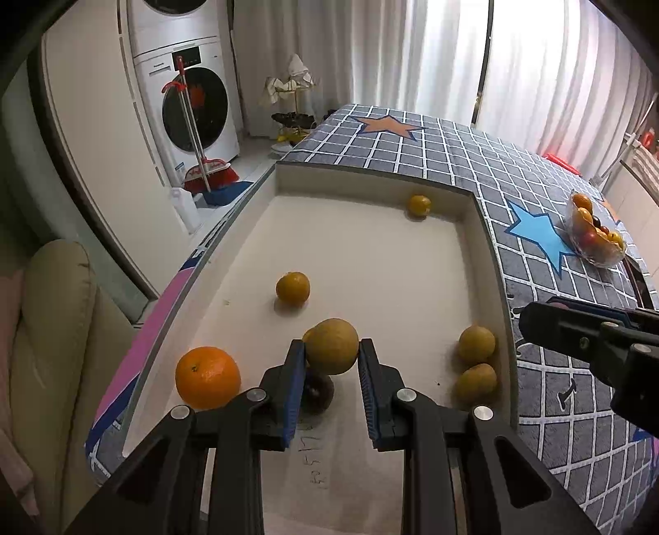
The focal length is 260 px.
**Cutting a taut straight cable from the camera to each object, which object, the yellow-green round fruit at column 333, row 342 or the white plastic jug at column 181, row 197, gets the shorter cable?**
the yellow-green round fruit

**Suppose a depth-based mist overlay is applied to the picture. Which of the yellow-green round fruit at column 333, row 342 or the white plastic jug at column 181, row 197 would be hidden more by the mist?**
the white plastic jug

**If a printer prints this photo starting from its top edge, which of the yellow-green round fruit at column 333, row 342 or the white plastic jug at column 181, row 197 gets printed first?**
the white plastic jug

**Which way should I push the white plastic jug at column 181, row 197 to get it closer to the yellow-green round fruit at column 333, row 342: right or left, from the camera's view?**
right

